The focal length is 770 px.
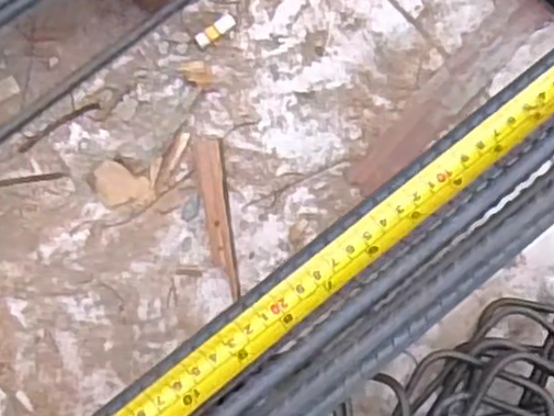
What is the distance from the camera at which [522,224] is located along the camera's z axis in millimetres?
349

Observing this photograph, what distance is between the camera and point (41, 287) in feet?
1.87

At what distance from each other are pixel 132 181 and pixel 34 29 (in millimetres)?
132

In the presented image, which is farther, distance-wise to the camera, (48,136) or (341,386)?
(48,136)

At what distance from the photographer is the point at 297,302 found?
1.147ft

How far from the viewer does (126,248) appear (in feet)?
1.86

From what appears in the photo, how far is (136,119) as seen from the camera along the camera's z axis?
57.7cm

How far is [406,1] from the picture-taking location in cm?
58.4

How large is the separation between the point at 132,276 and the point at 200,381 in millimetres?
231

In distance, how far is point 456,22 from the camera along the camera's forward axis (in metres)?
0.58

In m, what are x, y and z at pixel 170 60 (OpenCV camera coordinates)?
(-0.076, -0.107, 0.580)

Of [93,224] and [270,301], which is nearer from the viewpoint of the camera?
[270,301]

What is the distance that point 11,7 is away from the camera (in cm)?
53.0

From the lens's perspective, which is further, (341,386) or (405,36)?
(405,36)

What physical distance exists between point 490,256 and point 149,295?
29.1 centimetres

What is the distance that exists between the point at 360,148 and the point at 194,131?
0.12m

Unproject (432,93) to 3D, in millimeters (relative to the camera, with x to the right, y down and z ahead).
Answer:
(119, -86, 573)

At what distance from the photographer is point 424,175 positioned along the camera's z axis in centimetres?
36.2

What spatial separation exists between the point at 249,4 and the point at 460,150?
279 millimetres

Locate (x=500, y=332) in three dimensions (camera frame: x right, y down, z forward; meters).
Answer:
(0.169, 0.093, 0.558)

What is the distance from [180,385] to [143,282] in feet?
0.74
